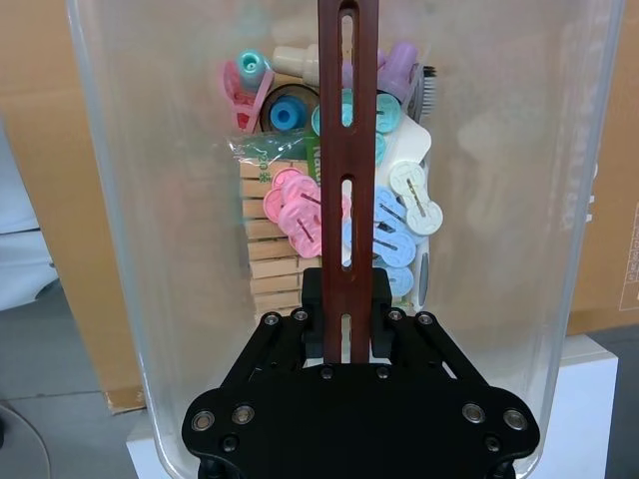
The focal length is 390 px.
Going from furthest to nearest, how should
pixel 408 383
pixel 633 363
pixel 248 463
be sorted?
pixel 633 363
pixel 408 383
pixel 248 463

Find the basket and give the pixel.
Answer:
(131, 200)

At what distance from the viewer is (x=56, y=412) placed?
98.2cm

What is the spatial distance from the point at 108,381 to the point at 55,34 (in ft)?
1.04

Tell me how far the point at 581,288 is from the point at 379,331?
14.37 inches

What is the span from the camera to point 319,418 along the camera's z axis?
4.24 inches

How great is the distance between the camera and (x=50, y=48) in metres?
0.30

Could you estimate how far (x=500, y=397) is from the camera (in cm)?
11.2

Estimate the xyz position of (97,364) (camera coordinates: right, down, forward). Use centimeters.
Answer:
(-22.1, 12.5, 38.9)

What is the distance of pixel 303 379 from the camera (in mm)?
120

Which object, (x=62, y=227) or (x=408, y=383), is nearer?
(x=408, y=383)

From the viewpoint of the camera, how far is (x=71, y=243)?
0.35 meters

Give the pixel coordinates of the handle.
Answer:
(344,150)

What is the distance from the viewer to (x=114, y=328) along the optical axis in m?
0.38

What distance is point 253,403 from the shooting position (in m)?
0.11

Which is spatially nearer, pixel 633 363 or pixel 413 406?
pixel 413 406

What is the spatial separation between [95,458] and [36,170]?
1.02 meters

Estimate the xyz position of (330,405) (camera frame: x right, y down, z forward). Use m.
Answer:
(0.004, 0.047, 0.111)

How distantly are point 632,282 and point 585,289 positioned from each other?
52mm
